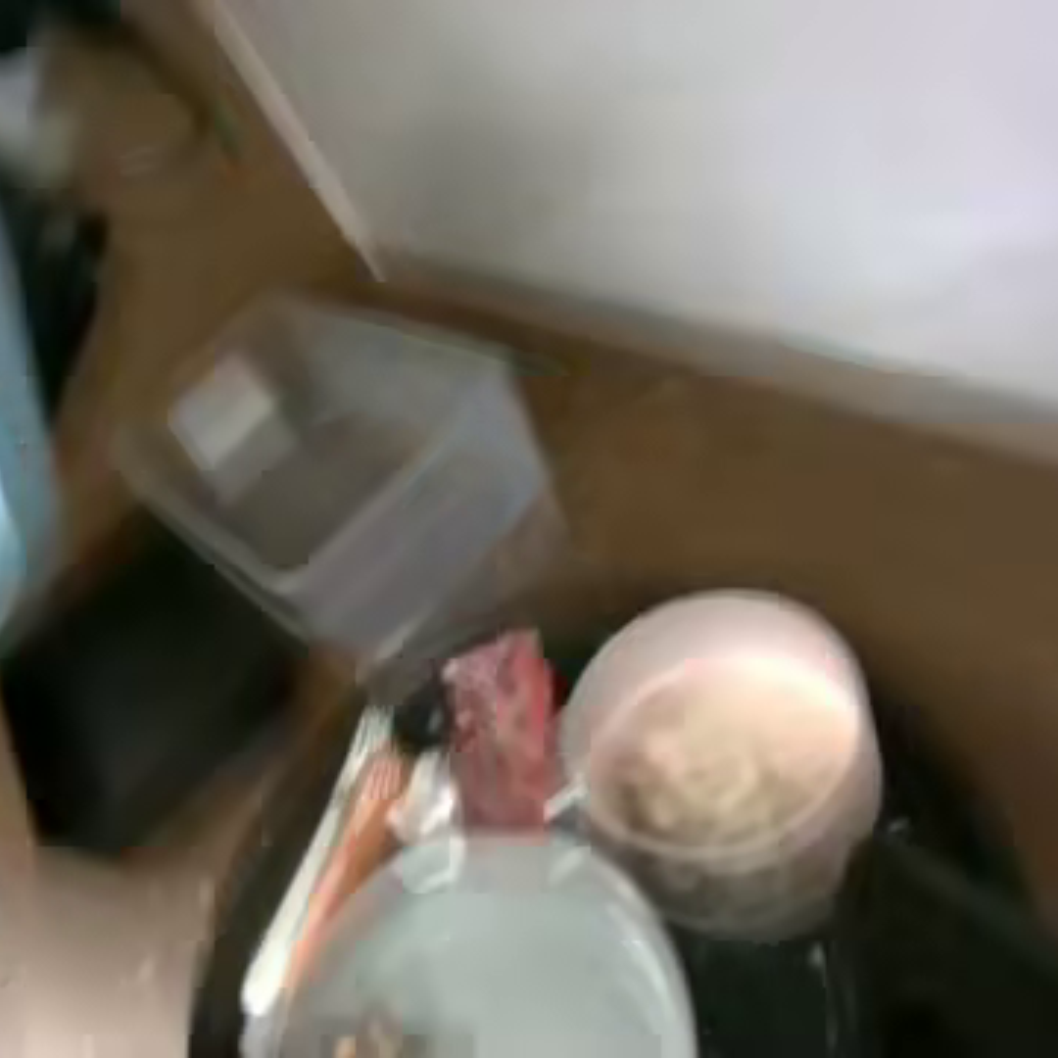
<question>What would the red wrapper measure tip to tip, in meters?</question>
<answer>Looks like 0.099 m.</answer>
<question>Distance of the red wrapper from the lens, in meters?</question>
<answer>The camera is 0.482 m from the red wrapper.</answer>
